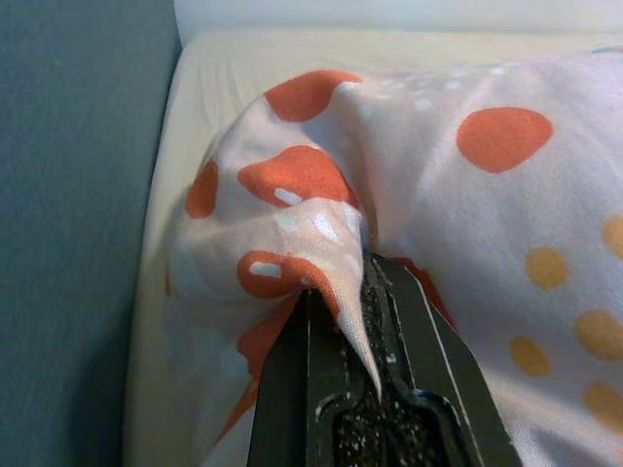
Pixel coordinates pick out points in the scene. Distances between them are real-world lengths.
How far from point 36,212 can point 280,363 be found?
16.6cm

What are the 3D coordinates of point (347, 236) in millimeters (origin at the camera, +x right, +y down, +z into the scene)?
(7, 0, 86)

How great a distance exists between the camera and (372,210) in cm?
9.6

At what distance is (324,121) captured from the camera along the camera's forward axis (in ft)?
0.384

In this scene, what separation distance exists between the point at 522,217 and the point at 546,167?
1.2 cm

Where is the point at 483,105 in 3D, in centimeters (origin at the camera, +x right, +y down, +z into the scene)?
(4.3, -3.3, 9.8)

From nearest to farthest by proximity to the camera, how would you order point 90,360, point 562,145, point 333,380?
1. point 333,380
2. point 562,145
3. point 90,360

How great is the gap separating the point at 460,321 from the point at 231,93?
0.525 m

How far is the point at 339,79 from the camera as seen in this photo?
117 millimetres

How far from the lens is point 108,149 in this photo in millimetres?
277

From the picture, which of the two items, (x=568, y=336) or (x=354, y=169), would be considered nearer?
(x=568, y=336)

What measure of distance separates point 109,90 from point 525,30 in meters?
0.902

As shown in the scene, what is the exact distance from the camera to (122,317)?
28.0cm

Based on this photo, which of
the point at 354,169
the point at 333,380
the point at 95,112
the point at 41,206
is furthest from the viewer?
the point at 95,112

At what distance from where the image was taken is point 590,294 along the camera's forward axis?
7.2 centimetres

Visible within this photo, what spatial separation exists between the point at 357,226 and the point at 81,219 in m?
0.192

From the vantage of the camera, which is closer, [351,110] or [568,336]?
[568,336]

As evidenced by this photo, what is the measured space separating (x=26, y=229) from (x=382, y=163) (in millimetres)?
156

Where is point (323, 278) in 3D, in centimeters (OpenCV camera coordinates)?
(0.2, 0.8, 7.0)

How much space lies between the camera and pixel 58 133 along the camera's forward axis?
0.662ft

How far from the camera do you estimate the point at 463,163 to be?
9.0cm

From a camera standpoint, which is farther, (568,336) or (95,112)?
(95,112)

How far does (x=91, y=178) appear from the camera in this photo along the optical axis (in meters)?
0.241
